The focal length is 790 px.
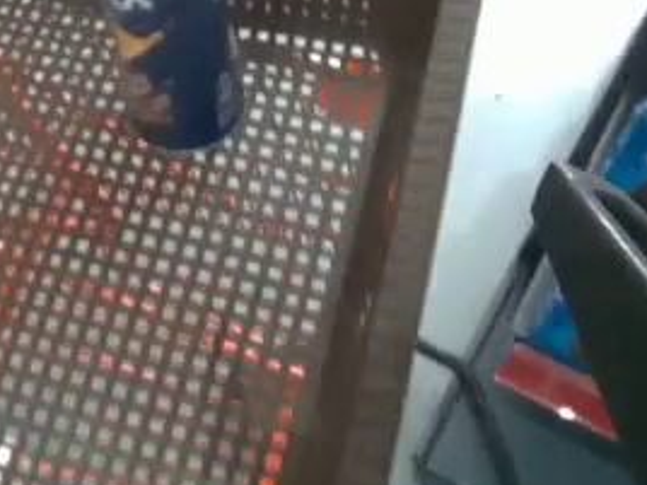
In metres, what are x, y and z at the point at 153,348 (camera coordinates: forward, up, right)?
(0.358, -0.049, -0.078)

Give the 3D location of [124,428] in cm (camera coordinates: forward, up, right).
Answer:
(34.0, -8.2, -8.8)

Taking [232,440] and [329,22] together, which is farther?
[329,22]

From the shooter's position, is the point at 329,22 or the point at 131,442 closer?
the point at 131,442

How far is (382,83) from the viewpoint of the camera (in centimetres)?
43.1

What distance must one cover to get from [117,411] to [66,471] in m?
0.03

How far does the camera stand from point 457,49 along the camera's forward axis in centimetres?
34.3

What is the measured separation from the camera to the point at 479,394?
103.3 cm

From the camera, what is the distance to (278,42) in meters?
0.44

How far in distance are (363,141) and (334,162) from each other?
2.0 centimetres

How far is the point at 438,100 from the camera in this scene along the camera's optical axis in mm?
328

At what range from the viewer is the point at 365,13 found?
0.43 meters

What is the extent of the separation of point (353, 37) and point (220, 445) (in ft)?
0.76

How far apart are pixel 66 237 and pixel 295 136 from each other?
0.13 meters

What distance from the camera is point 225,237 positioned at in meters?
0.39

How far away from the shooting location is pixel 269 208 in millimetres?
395

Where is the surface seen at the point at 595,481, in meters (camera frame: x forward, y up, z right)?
(0.992, -0.276, 0.306)

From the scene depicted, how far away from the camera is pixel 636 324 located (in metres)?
0.11

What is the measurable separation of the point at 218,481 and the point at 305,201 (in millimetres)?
140
